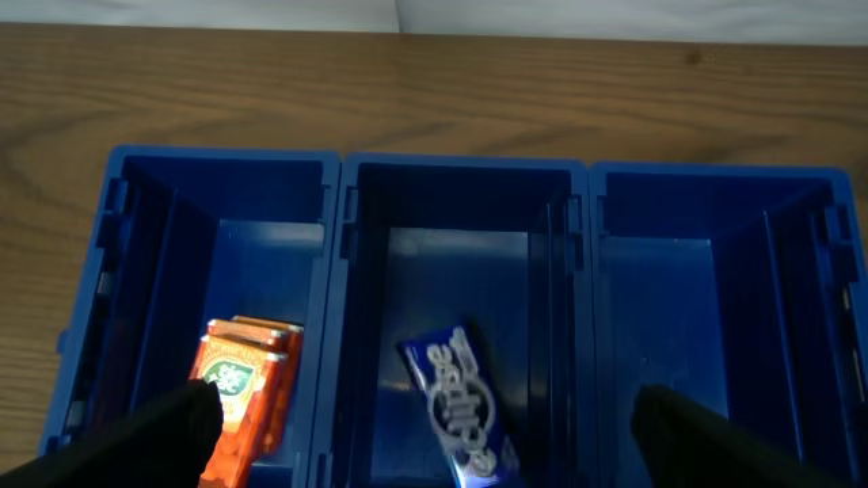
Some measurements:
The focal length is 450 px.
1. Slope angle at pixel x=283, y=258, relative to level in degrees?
3
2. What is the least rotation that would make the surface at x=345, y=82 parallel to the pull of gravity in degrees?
90
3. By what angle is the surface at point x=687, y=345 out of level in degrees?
2
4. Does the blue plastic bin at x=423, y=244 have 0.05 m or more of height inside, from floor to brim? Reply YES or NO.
YES.
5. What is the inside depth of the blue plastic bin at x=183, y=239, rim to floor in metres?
0.08
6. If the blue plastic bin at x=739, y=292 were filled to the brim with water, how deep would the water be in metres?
0.08
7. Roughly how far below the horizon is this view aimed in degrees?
75
